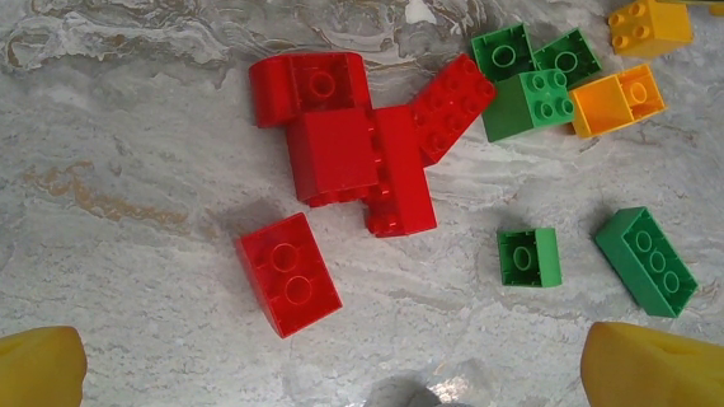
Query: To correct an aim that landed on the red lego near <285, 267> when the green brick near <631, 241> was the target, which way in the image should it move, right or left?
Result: right
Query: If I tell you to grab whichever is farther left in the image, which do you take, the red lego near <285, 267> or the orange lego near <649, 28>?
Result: the red lego
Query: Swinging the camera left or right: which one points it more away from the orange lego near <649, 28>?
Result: left
